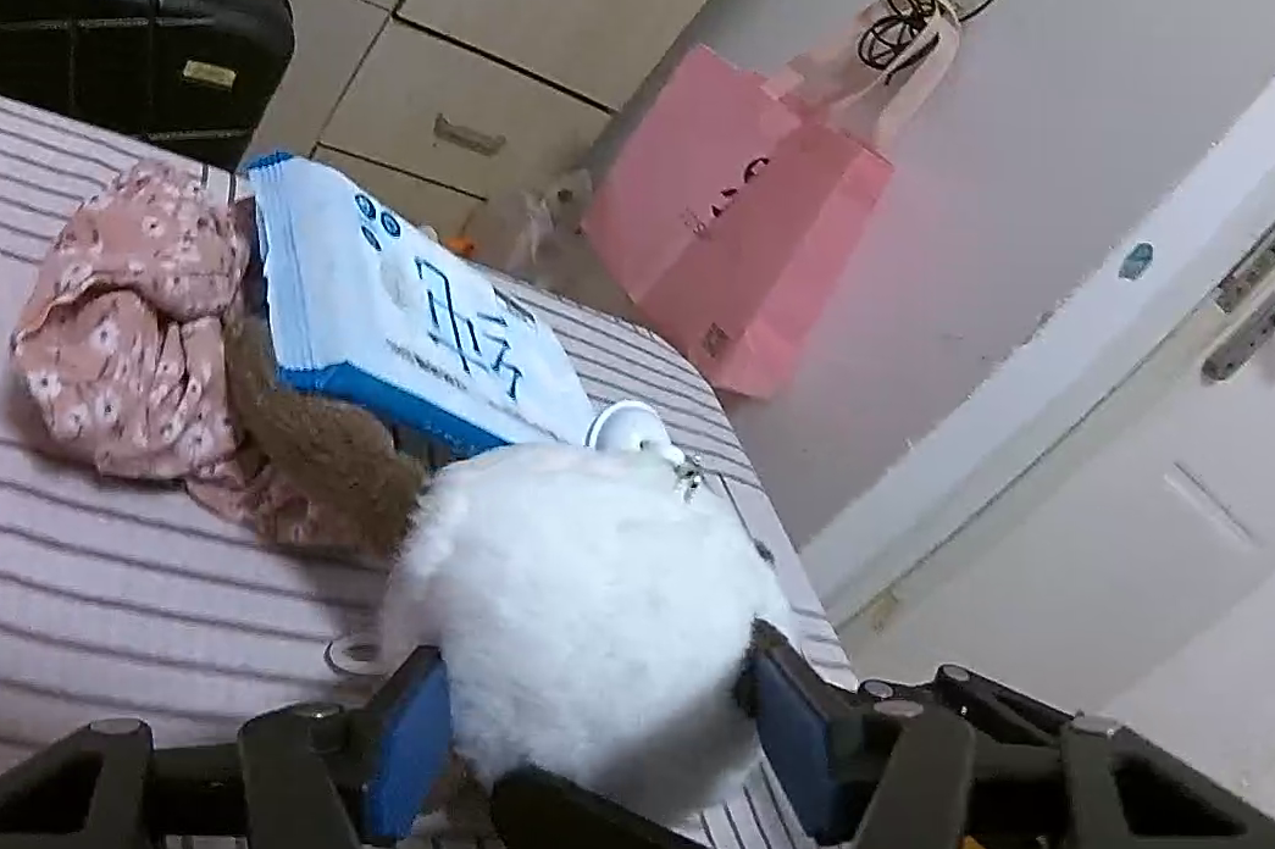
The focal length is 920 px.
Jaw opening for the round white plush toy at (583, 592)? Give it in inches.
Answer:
About 2.5 inches.
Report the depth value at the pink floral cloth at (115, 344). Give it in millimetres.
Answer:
The camera is 152 millimetres from the pink floral cloth at (115, 344).
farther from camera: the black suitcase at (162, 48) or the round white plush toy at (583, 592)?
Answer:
It would be the black suitcase.
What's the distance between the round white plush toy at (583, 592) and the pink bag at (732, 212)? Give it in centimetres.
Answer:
roughly 76.0 centimetres
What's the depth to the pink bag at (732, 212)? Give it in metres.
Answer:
Looks like 0.854 metres.
